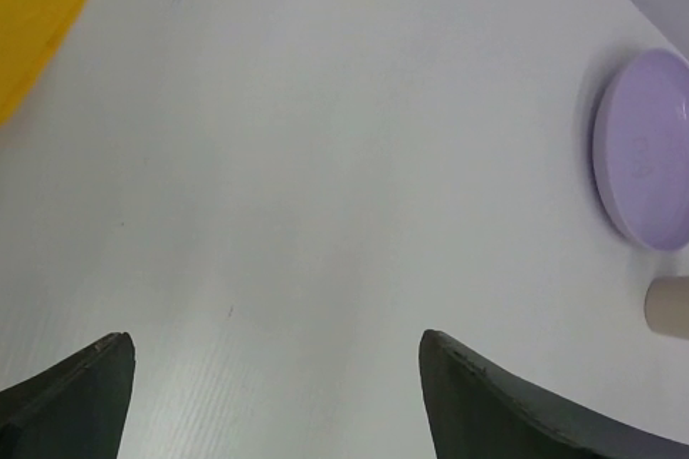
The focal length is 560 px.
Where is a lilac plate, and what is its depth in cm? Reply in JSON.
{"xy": [654, 144], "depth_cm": 56.9}
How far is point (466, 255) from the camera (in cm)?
44.4
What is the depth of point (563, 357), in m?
0.51
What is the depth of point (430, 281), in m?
0.43
